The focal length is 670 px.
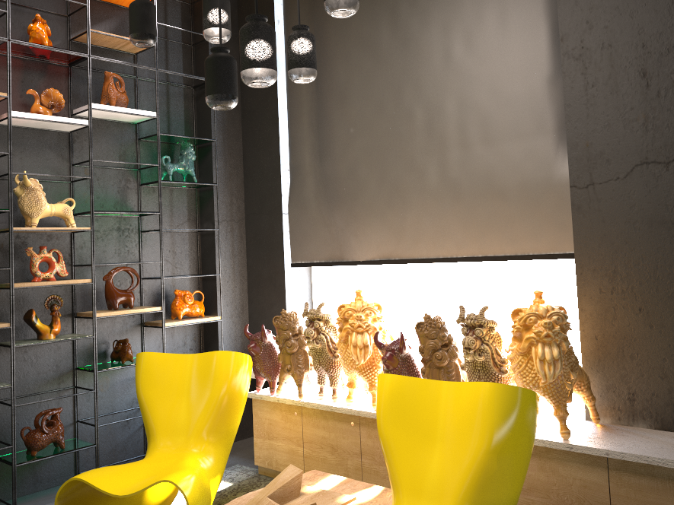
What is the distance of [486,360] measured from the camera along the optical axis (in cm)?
321

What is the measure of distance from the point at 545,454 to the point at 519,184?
1.45 metres

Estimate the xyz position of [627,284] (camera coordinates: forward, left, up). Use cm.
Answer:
(313, -136, -15)

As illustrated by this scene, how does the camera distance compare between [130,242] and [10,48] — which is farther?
[130,242]

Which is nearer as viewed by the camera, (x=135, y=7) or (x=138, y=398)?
(x=135, y=7)

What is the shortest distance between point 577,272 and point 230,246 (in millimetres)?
2789

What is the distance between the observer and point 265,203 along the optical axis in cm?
517

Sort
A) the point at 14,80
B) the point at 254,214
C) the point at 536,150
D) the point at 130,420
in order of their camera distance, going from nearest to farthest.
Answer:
1. the point at 536,150
2. the point at 14,80
3. the point at 130,420
4. the point at 254,214

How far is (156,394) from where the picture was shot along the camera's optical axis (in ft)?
12.2

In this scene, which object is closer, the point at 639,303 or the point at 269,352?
the point at 639,303

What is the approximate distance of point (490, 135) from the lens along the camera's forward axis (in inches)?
151

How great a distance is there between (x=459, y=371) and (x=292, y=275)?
1.99 meters

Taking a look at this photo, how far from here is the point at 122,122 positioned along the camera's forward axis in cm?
478

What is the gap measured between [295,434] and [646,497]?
80.0 inches

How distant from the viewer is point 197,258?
5223 millimetres

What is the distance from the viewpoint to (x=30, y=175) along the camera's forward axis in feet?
14.1

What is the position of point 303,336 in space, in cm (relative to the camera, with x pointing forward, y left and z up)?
(412, 20, -51)

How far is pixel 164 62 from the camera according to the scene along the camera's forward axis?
16.5 ft

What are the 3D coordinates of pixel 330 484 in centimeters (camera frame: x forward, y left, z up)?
(323, 3, -108)

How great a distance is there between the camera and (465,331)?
3237 millimetres

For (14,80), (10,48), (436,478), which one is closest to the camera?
(436,478)

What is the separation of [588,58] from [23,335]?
3644 millimetres

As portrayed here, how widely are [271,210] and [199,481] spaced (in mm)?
2373
